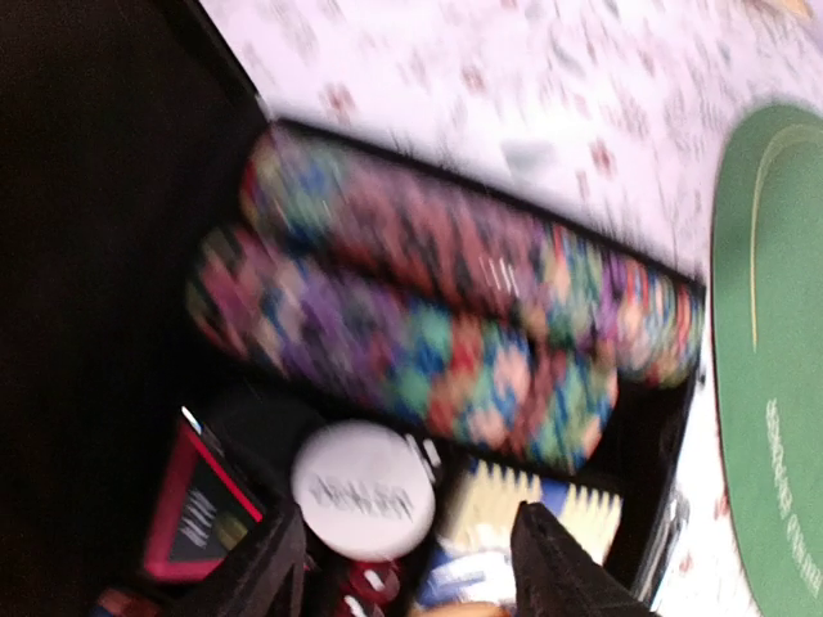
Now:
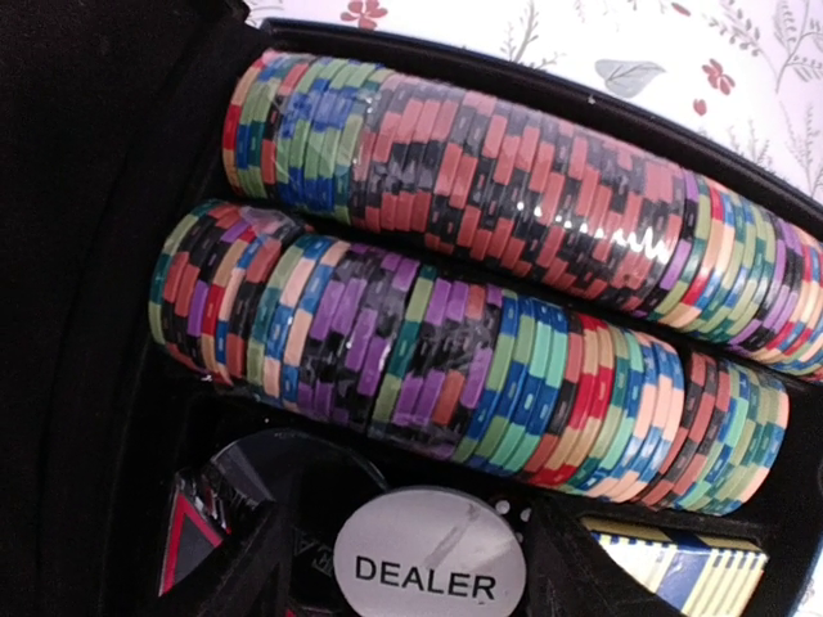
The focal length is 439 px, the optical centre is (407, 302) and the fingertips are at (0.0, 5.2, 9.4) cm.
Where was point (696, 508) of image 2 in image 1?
[550, 448]
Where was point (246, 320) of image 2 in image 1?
[256, 301]
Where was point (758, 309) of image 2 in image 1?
[589, 313]
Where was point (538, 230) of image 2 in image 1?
[437, 264]
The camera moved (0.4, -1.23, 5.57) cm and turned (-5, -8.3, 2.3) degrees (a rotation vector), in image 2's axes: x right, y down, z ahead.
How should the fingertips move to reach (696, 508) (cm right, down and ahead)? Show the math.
Same point in image 1: (550, 448)
Lens distortion: too large to triangulate
Estimated depth ≈ 8.0 cm
Right of the camera ≈ 6.8 cm
Down from the camera ≈ 4.9 cm
From the fingertips = (right, down, depth) − fingertips = (6.8, 4.9, 8.0) − (0.0, 5.2, 9.4) = (6.8, -0.3, -1.4) cm
Between the fingers? no
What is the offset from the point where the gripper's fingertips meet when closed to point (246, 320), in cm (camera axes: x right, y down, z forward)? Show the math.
Same point in image 1: (256, 301)
Lens distortion: small
Without the rotation = (256, 301) rotated by (5, 8.3, -2.3) degrees = (323, 268)
Shift in x = 323 − 246 = 77 px
Pixels from centre = 323 − 407 = -84 px
Depth = (focal length × move right − pixels from centre × move ahead) / shift = (439 × 0.4 − (-84) × 5.57) / 77 = (175.6 − (-467.88)) / 77 = 643.48 / 77 = 8.4 cm
Right of the camera = (x − centre x) × depth / focal length = (246 − 407) × 8.4 / 439 = -3.1 cm
Down from the camera = (y − centre y) × depth / focal length = (320 − 302) × 8.4 / 439 = 0.3 cm
From the fingertips = (right, down, depth) − fingertips = (-3.1, 0.3, 8.4) − (0.0, 5.2, 9.4) = (-3.1, -4.9, -1.0) cm
Between the fingers? no
